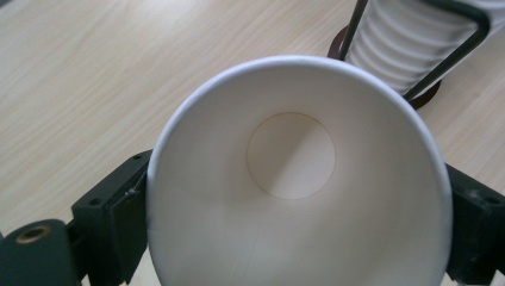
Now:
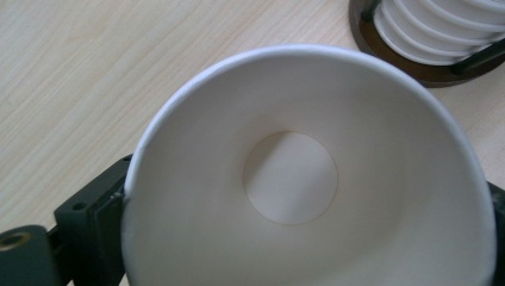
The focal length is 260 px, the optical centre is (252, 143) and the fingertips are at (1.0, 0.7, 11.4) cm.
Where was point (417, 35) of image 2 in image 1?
[381, 65]
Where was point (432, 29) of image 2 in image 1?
[391, 60]
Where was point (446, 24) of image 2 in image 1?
[397, 58]
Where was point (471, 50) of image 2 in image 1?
[418, 76]
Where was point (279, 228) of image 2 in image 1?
[282, 202]
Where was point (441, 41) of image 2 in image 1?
[397, 69]
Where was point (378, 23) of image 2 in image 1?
[353, 58]
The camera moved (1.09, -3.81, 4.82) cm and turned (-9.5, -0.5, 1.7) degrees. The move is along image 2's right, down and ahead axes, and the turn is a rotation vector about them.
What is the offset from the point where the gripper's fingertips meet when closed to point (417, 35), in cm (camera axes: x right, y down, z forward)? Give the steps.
Same point in image 1: (381, 65)
Lens distortion: small
With the camera's turn undone = (381, 65) rotated by (9.5, 0.5, -1.7) degrees = (390, 10)
Parallax in x = 390 - 417 = -27 px
Pixels from centre = 390 - 252 = 138 px
Depth = (focal length · move right - pixels from centre · move ahead) / parallax = (260 · 1.09 - 138 · 4.82) / (-27) = (283.4 - 665.16) / (-27) = -381.76 / (-27) = 14.1 cm
Right of the camera ≈ 9.1 cm
Down from the camera ≈ -5.9 cm
From the fingertips = (right, down, depth) - fingertips = (9.1, -5.9, 14.1) - (1.0, 0.7, 11.4) = (8.1, -6.6, 2.7) cm
Is that point where the fingertips would close? no
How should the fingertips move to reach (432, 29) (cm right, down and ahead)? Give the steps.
Same point in image 1: (391, 60)
Lens distortion: small
With the camera's turn undone = (391, 60) rotated by (9.5, 0.5, -1.7) degrees = (401, 4)
Parallax in x = 401 - 432 = -31 px
Pixels from centre = 401 - 252 = 149 px
Depth = (focal length · move right - pixels from centre · move ahead) / parallax = (260 · 1.09 - 149 · 4.82) / (-31) = (283.4 - 718.18) / (-31) = -434.78 / (-31) = 14.0 cm
Right of the camera = (x - centre x) · depth / focal length = (432 - 252) · 14.0 / 260 = 9.7 cm
Down from the camera = (y - centre y) · depth / focal length = (29 - 143) · 14.0 / 260 = -6.1 cm
From the fingertips = (right, down, depth) - fingertips = (9.7, -6.1, 14.0) - (1.0, 0.7, 11.4) = (8.7, -6.8, 2.6) cm
Is that point where the fingertips would close? no
